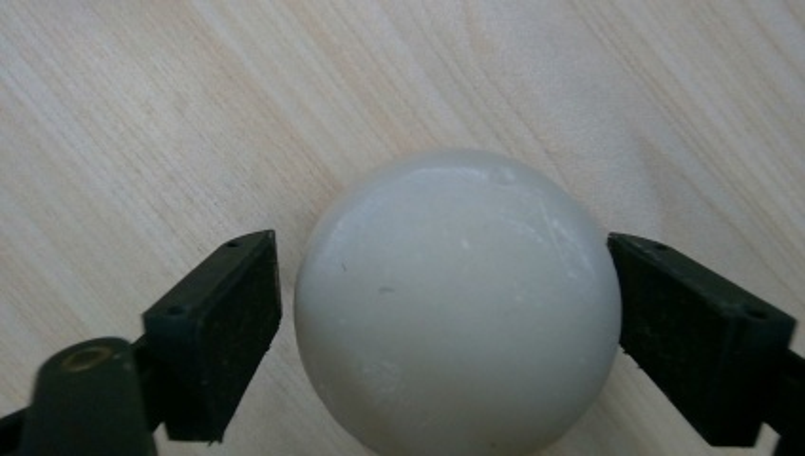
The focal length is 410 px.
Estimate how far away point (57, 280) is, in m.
0.116
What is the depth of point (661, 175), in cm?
11.0
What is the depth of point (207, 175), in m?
0.113
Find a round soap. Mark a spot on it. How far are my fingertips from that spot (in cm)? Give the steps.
Where the fingertips would meet: pixel (434, 251), depth ~ 11.2 cm
Round soap: pixel (456, 308), depth ~ 7.4 cm
Ahead = object depth - fingertip depth = 7.4 - 11.2 = -3.8 cm
Right of the fingertips ~ 0.1 cm
Down from the fingertips ~ 0.8 cm
Straight-line distance = sqrt(ahead**2 + right**2 + down**2) = sqrt((-3.8)**2 + 0.1**2 + 0.8**2) = 3.9 cm
